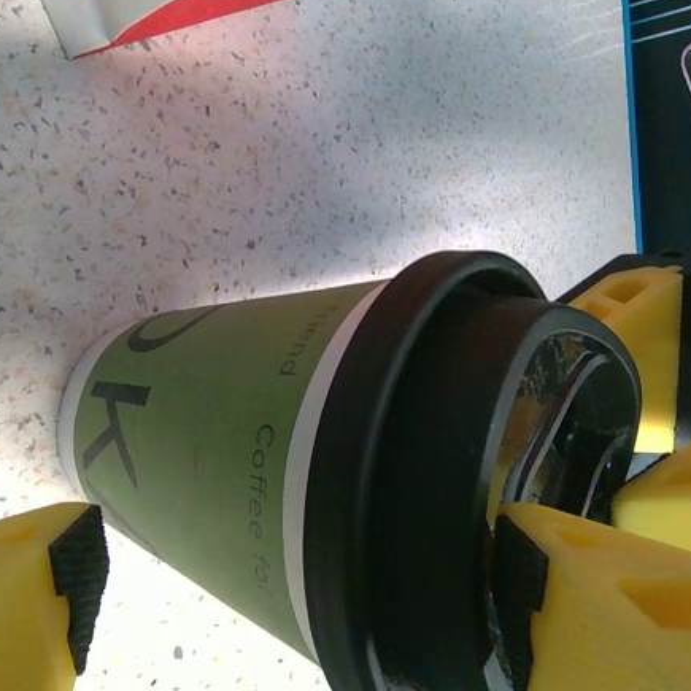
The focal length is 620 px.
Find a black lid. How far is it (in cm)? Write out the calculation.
Location: (461, 340)
Edge pixels: (319, 659), (556, 306)
Size in pixels = √((556 - 319)² + (659 - 306)²) = 425 px
Actual size ≈ 6.5 cm
Distance = focal length × actual size / size in pixels = 620 × 6.5 / 425 = 9.5 cm
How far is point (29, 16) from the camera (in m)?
0.163
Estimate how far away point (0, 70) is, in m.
0.158
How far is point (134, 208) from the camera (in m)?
0.187
